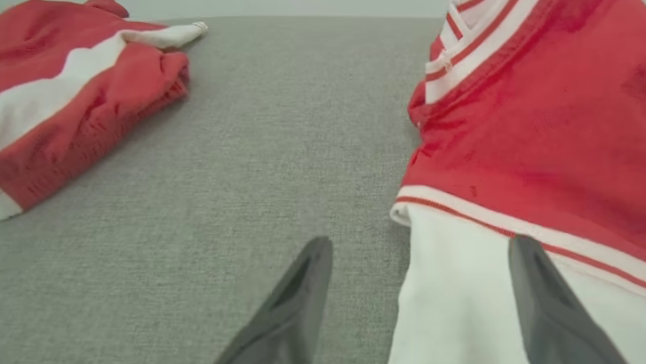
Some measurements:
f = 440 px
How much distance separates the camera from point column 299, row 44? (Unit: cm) ~38.3 cm
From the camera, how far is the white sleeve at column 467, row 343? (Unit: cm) ~14.1 cm
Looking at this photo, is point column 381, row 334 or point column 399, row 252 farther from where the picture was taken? Point column 399, row 252
